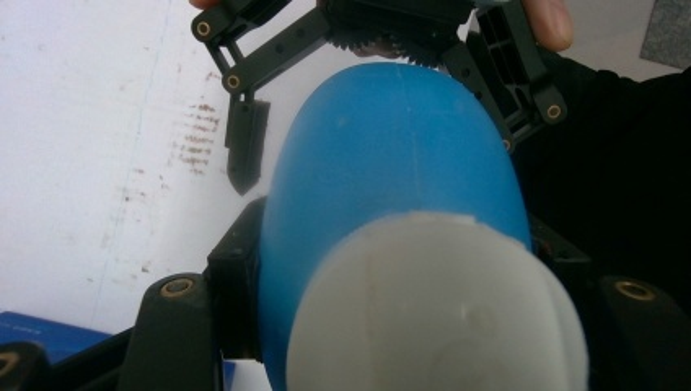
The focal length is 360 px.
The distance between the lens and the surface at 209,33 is 14.2 centimetres.
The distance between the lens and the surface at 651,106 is 38.2 centimetres.
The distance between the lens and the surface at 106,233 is 36.8 centimetres.
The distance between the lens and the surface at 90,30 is 35.9 centimetres.
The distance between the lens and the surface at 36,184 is 36.4 centimetres.
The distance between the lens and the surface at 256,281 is 8.8 centimetres.
